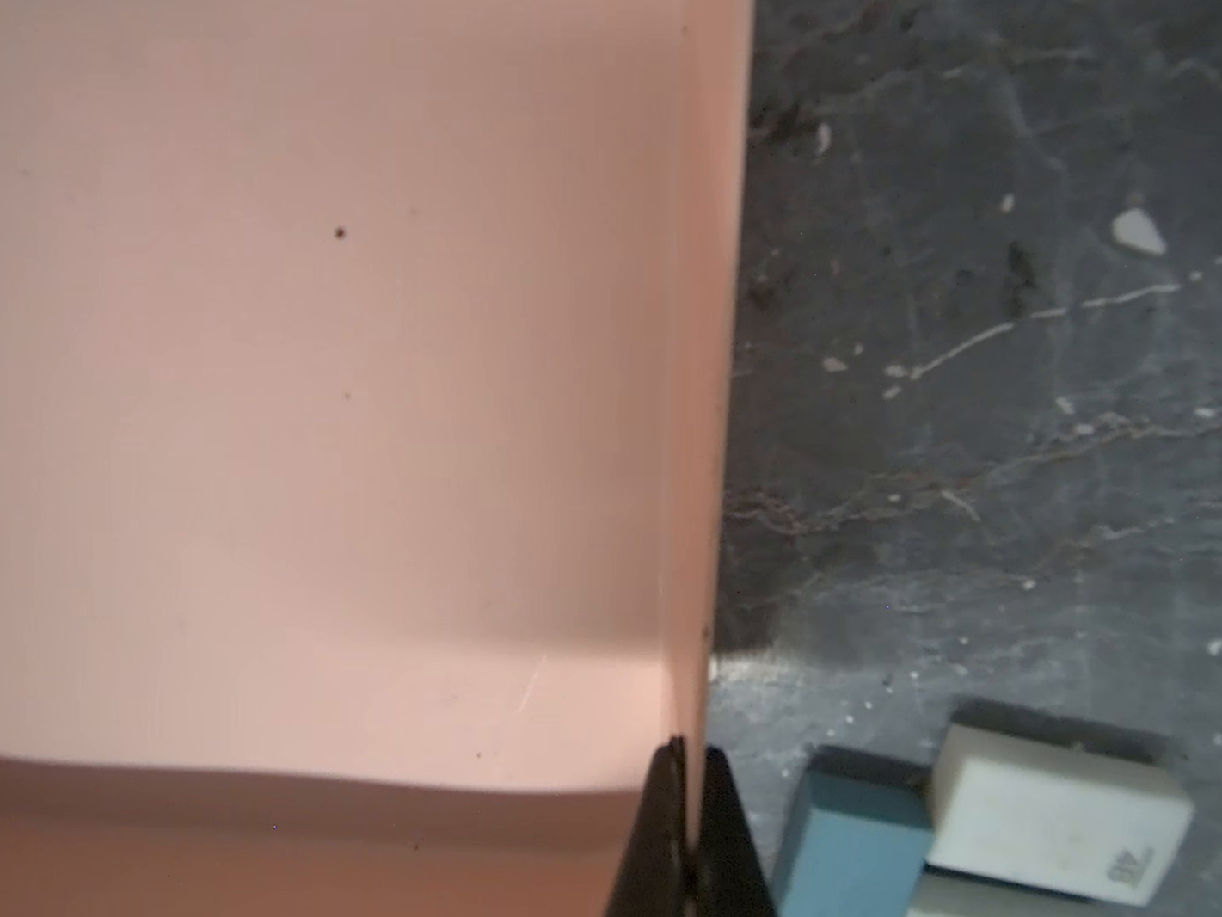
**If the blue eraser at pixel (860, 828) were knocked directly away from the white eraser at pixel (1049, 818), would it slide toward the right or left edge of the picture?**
left

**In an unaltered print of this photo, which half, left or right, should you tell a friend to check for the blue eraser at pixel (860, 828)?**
right

